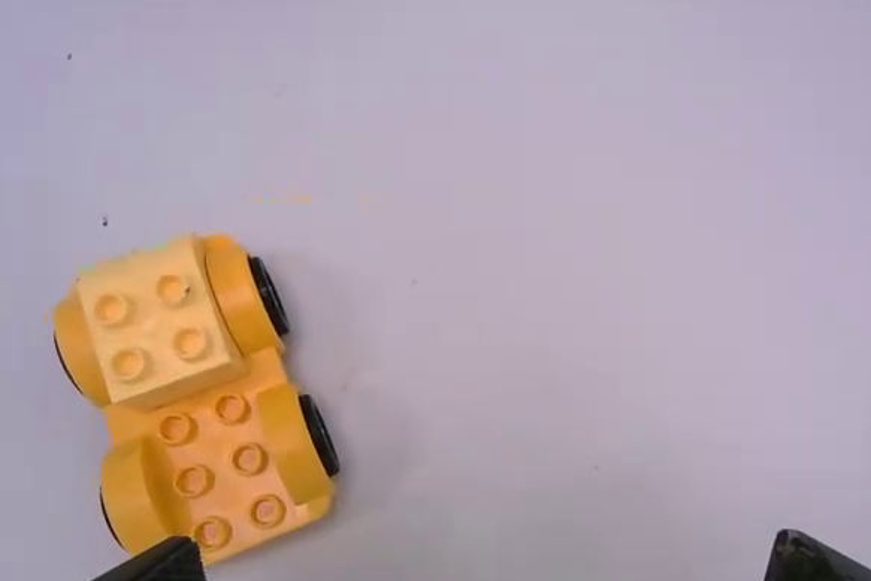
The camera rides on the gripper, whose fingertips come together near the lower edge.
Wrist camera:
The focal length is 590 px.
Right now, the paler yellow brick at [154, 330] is 4.5 in from the gripper tips.
